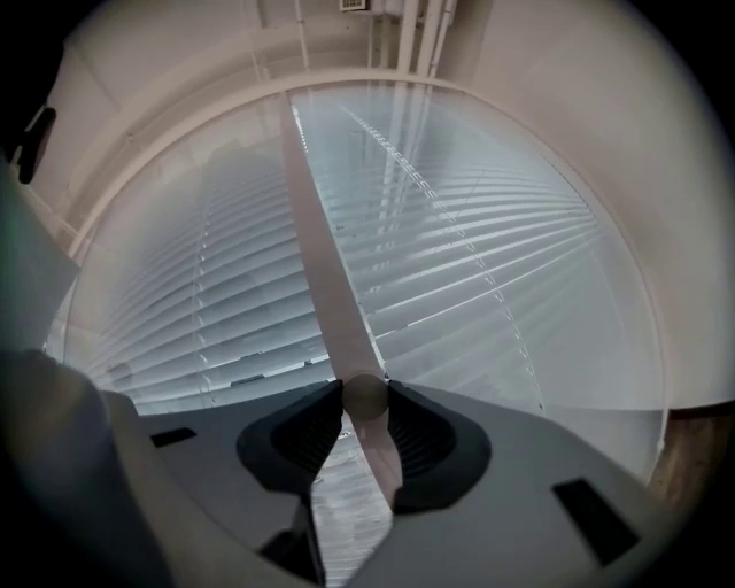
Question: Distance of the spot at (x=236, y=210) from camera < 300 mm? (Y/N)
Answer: Y.

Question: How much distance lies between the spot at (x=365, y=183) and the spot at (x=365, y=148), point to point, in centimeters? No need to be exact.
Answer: I'd say 10 cm.

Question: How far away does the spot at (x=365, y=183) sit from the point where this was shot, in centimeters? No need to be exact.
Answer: I'd estimate 21 cm.

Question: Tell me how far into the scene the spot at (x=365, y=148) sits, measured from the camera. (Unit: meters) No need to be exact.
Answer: 0.25 m or so.

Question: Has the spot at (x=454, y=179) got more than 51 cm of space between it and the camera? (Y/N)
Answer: N.

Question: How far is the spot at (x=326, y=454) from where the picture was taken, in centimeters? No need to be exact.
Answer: Looks like 8 cm.

